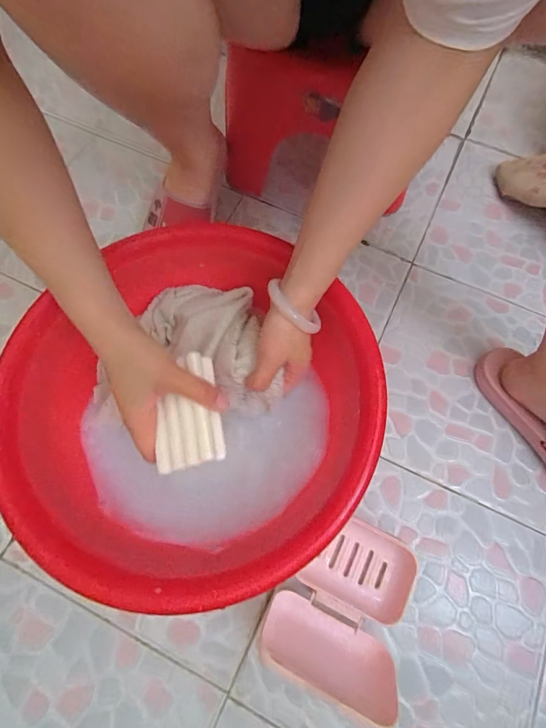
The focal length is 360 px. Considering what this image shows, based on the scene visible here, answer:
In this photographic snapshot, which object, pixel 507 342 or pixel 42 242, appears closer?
pixel 42 242

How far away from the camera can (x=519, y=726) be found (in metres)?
0.364

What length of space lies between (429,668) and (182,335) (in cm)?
45.5

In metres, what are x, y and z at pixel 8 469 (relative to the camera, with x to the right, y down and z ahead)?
(-0.232, 0.092, 0.336)

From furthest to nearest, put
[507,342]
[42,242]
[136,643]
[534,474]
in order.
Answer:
1. [507,342]
2. [534,474]
3. [136,643]
4. [42,242]

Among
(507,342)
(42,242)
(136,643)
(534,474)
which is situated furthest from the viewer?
(507,342)

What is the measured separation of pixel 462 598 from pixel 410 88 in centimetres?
50.6

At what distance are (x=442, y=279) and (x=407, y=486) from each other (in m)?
0.311

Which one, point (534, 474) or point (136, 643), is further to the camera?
point (534, 474)

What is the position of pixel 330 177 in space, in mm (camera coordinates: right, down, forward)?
(52, -165, 314)

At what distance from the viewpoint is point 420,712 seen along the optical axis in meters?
0.374

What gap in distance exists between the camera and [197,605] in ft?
0.974

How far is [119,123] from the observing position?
65.6 centimetres

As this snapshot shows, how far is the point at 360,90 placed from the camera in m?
0.287

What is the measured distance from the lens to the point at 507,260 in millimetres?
537

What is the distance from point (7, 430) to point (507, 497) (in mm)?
552

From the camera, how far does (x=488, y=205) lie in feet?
1.916

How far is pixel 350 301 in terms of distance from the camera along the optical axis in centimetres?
38.1

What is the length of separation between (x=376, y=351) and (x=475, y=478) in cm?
23.2

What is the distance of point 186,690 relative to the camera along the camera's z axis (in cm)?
38.9

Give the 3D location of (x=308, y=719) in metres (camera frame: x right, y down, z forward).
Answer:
(0.038, 0.361, 0.374)

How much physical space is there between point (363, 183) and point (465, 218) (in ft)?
1.264

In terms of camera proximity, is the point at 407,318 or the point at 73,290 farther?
the point at 407,318
